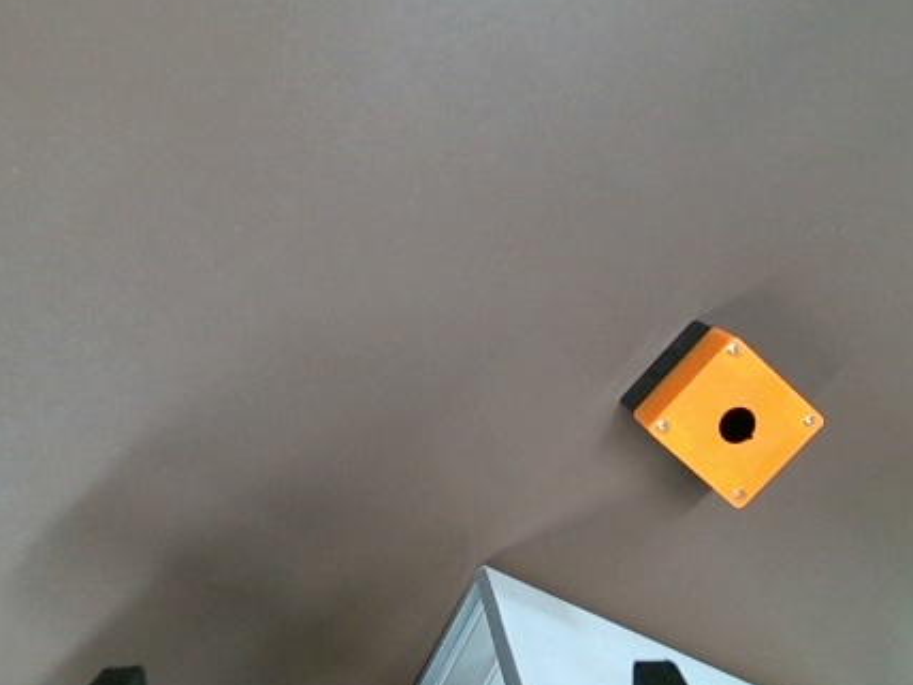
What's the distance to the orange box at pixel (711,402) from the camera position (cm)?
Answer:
46.3
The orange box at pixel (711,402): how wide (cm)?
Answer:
9.5
